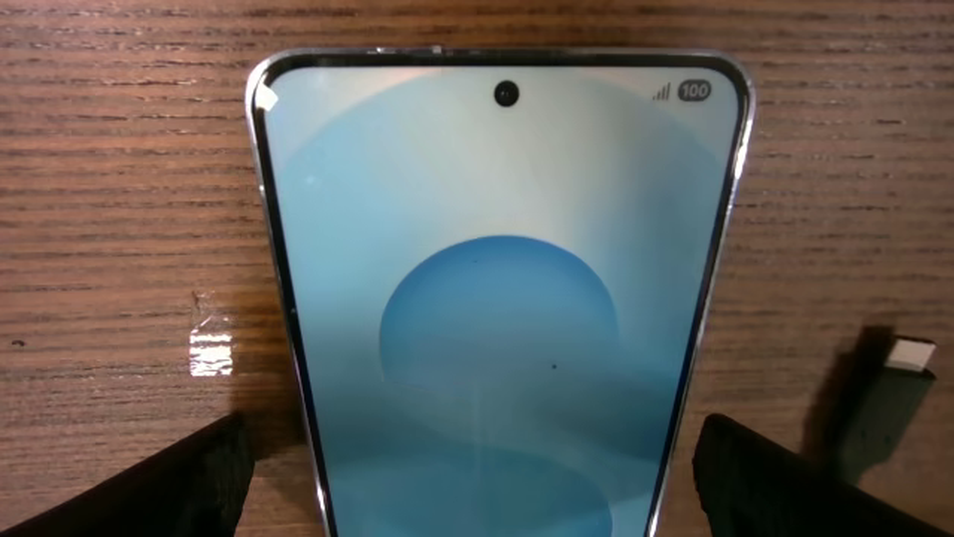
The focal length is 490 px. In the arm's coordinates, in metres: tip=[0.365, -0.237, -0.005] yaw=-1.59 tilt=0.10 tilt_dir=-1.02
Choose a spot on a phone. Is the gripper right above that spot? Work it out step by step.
Phone: pixel (498, 184)
Going straight down, the gripper lands at: (473, 441)
Gap right in the image ≈ 0.003 m
Gap up in the image ≈ 0.052 m
Image right, in the arm's axes = (cos(yaw), sin(yaw)) = (cos(-1.59), sin(-1.59)) = (-0.019, -1.000)
Image up, in the arm's axes = (-sin(yaw), cos(yaw)) = (1.000, -0.019)
Move = gap right × image right + gap up × image up = 0.003 × (-0.019, -1.000) + 0.052 × (1.000, -0.019) = (0.052, -0.004) m
Target = tip + move = (0.365, -0.237) + (0.052, -0.004) = (0.417, -0.241) m
Length of the move = √(0.052² + (-0.004)²) = 0.052 m
Lined up (within 0.02 m)? 0.052 ≥ 0.02, so no
